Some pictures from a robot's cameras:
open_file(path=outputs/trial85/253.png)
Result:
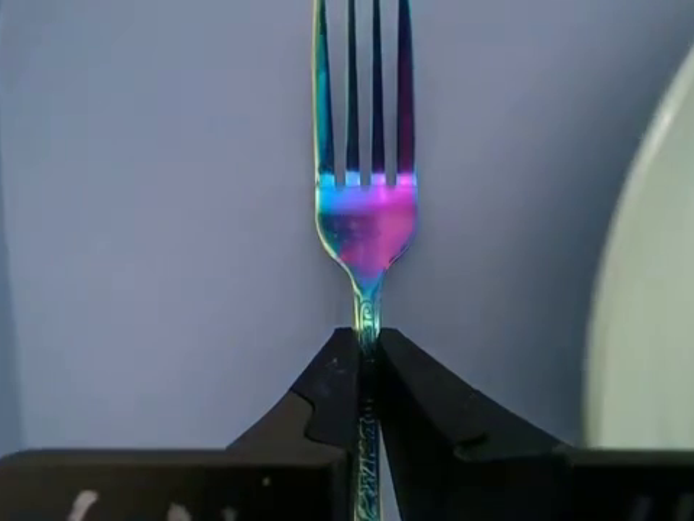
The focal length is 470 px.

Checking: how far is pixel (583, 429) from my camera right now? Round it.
about 0.12 m
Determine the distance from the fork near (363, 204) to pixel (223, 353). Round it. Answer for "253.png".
about 0.06 m
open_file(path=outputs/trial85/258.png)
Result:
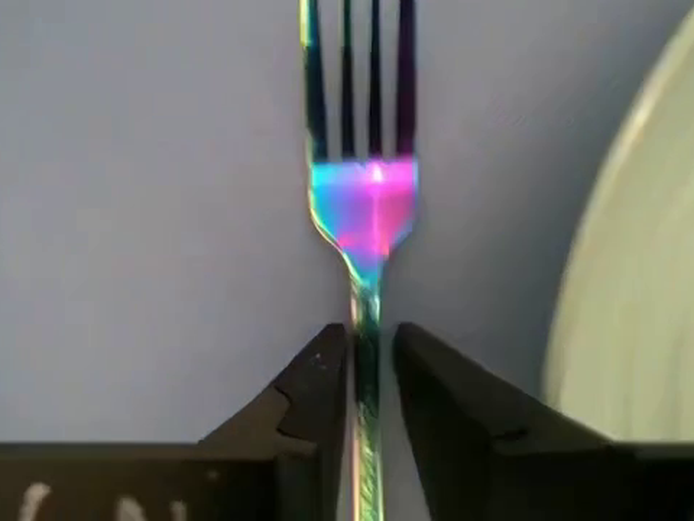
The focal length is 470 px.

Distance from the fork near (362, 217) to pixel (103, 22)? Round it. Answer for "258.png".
about 0.08 m
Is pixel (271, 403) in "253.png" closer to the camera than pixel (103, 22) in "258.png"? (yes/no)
no
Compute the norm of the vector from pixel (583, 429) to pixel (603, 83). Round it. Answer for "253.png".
about 0.09 m
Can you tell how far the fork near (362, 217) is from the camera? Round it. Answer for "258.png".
about 0.10 m
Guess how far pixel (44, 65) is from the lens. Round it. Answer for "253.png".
about 0.12 m
